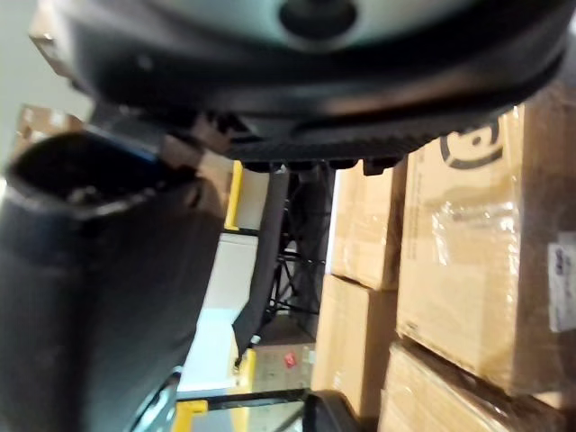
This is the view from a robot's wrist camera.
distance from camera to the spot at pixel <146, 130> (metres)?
In this image, the depth of the spot at pixel <146, 130> is roughly 0.054 m.
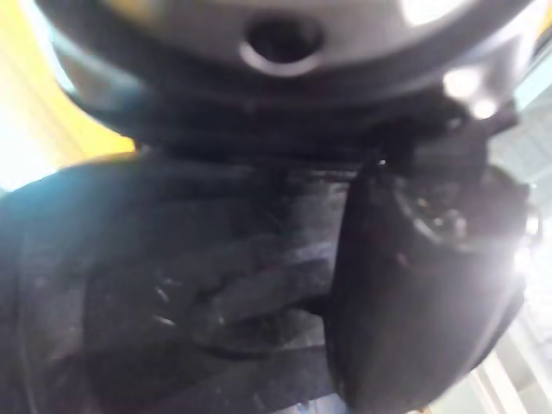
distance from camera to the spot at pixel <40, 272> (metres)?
In this image, the depth of the spot at pixel <40, 272> is roughly 0.064 m.
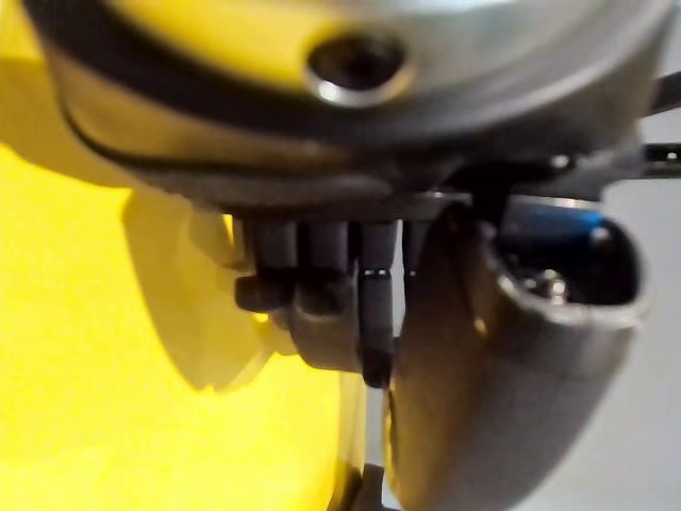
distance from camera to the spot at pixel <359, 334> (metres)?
In this image, the depth of the spot at pixel <359, 334> is roughly 0.102 m.
